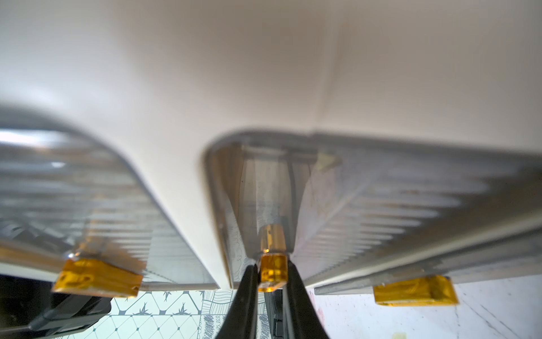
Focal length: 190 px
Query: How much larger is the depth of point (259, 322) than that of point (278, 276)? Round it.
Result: 50 centimeters
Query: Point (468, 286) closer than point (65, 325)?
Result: yes
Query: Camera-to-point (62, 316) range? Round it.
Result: 14 centimeters
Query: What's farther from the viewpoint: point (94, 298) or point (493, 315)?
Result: point (94, 298)
